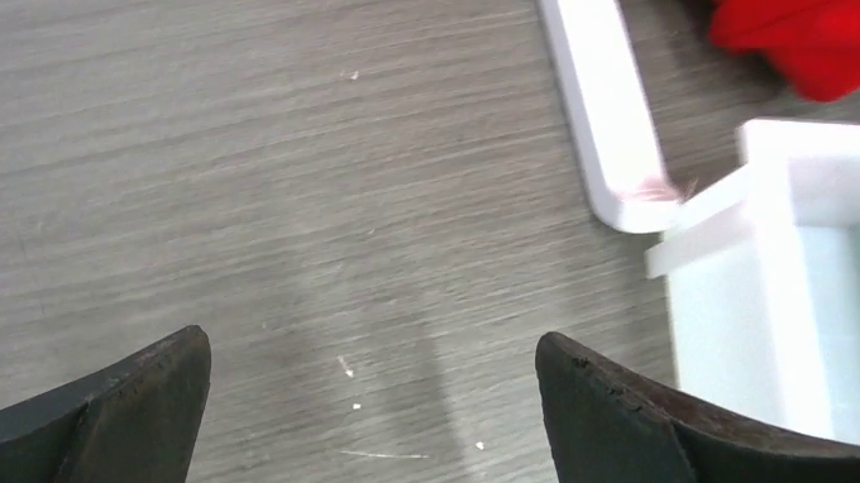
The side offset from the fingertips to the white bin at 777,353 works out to 13.2 cm to the right.
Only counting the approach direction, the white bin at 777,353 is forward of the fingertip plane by 1.1 cm.
